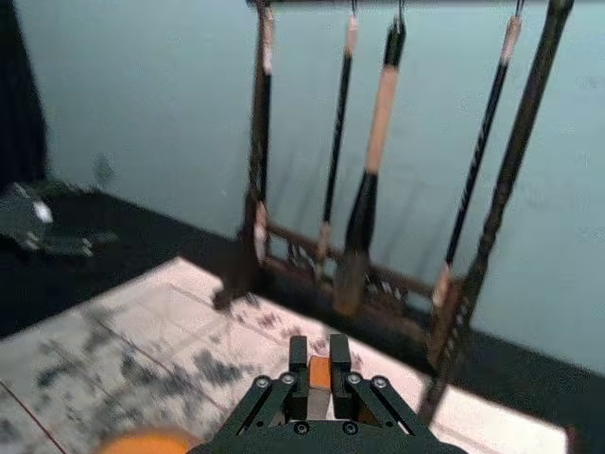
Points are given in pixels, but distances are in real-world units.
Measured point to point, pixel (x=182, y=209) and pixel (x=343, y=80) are 44.4 cm apart.
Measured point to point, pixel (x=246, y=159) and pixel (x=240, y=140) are 2.9 cm apart.
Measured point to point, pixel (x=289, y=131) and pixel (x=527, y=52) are 28.5 cm apart.
